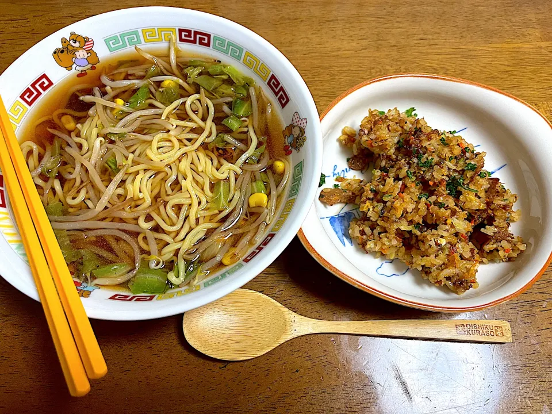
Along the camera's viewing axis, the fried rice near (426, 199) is 0.26 m out.
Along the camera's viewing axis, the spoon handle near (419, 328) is 0.26 m out.
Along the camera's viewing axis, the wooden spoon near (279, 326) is 0.26 m out.
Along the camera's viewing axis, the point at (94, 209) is 0.24 m out.
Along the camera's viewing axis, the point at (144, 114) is 0.25 m out.
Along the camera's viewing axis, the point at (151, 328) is 0.26 m out.
